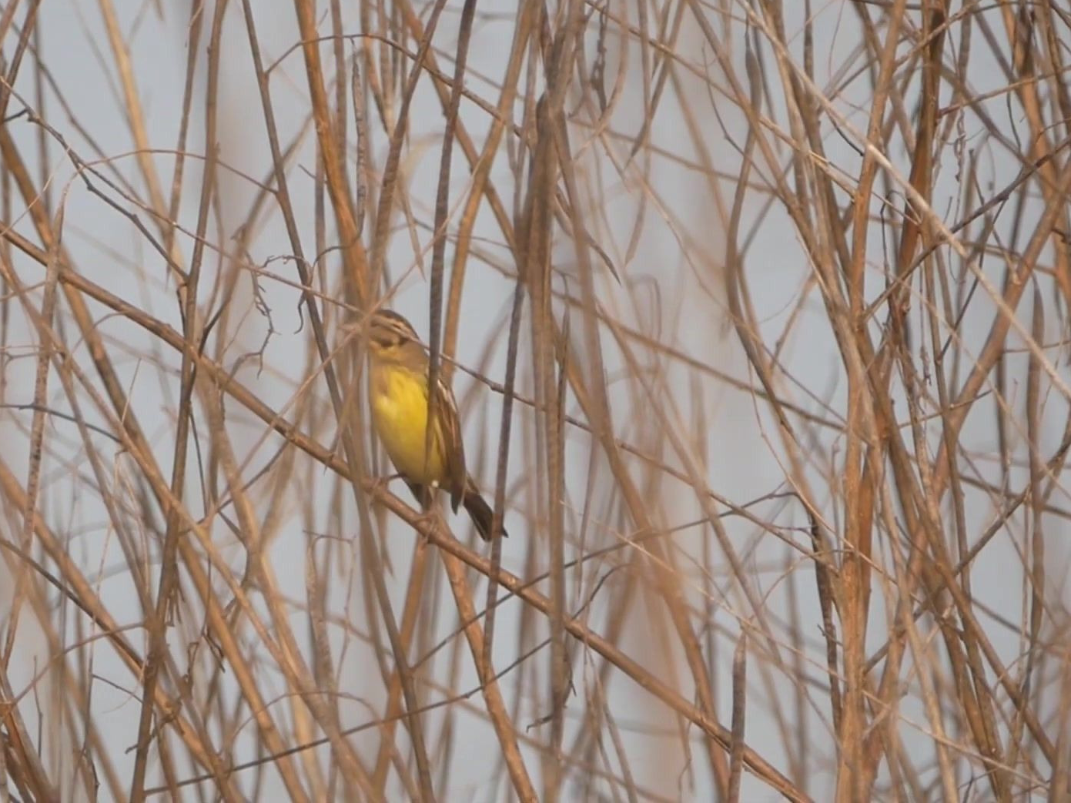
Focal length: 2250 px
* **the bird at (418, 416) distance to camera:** 1.22 m
